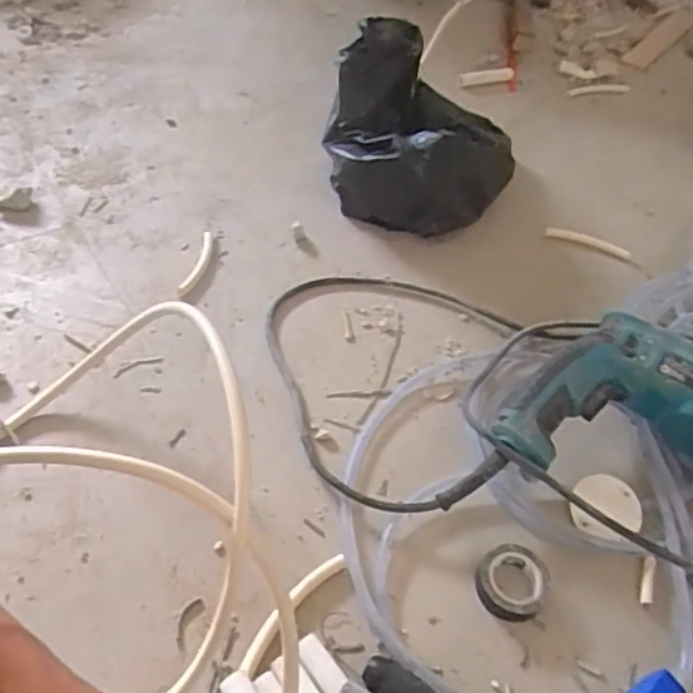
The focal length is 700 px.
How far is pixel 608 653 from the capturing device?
1.793 ft

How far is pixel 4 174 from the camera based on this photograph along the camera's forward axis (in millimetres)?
845

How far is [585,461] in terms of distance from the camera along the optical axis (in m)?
0.643

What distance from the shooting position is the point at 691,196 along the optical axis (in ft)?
3.213

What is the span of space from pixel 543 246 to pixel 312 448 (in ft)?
1.385

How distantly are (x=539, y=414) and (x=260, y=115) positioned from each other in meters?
0.619

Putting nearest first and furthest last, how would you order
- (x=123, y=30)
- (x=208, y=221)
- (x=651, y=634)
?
(x=651, y=634) < (x=208, y=221) < (x=123, y=30)

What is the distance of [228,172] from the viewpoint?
2.925 ft

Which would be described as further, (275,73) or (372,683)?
(275,73)

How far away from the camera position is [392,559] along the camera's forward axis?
1.886 ft

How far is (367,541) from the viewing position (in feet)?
1.918

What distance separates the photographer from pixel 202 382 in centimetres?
67.5

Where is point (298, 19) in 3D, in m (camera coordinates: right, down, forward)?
(-0.082, -0.564, 1.193)

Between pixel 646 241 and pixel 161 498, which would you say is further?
pixel 646 241

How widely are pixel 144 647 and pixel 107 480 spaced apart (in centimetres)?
14.6

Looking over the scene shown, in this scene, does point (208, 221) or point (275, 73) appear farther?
point (275, 73)

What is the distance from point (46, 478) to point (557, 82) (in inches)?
39.58

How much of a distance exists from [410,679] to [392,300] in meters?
0.404

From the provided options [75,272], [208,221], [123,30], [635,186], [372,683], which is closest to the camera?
[372,683]

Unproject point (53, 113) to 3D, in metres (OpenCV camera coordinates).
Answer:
(-0.403, -0.320, 0.949)

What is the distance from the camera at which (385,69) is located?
2.778ft

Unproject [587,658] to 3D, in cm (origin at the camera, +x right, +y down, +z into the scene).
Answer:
(18.5, 24.0, 54.4)

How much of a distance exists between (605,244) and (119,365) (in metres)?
0.601
